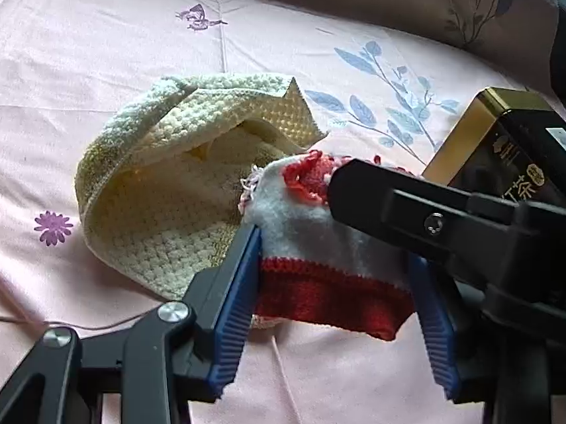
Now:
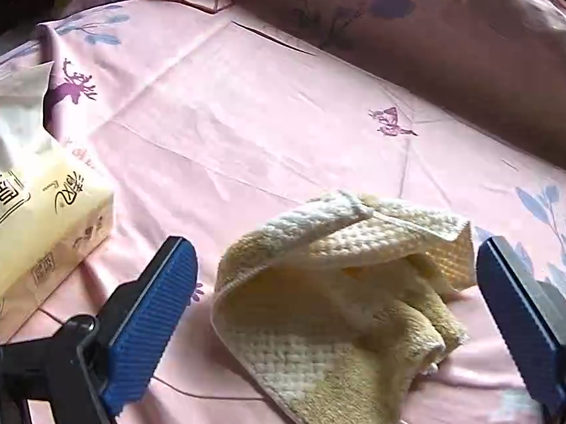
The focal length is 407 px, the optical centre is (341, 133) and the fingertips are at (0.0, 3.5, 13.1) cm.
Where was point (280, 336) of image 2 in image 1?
[156, 238]
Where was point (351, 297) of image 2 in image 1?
[205, 177]
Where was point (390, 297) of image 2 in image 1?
[242, 168]
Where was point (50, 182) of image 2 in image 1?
out of view
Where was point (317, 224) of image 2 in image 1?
[149, 110]
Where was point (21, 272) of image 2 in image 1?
out of view
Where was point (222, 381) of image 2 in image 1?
[122, 303]
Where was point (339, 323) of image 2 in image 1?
[203, 206]
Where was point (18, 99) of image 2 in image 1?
out of view
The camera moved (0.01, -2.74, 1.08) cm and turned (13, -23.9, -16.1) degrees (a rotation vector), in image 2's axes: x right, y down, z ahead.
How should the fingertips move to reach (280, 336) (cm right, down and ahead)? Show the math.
Same point in image 1: (156, 238)
Lens distortion: too large to triangulate
Estimated depth ≈ 21.3 cm
Right of the camera ≈ -3.5 cm
Down from the camera ≈ 11.8 cm
Offset = (right, down, depth) - fingertips = (-3.5, 11.8, 21.3) - (0.0, 3.5, 13.1) = (-3.5, 8.3, 8.2) cm
Would closing now pinch that exact spot? no
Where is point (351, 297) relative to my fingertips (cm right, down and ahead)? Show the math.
Same point in image 1: (205, 177)
Lens distortion: too large to triangulate
Estimated depth ≈ 23.2 cm
Right of the camera ≈ 0.6 cm
Down from the camera ≈ 9.9 cm
Offset = (right, down, depth) - fingertips = (0.6, 9.9, 23.2) - (0.0, 3.5, 13.1) = (0.6, 6.4, 10.1) cm
Would closing now pinch that exact spot? no
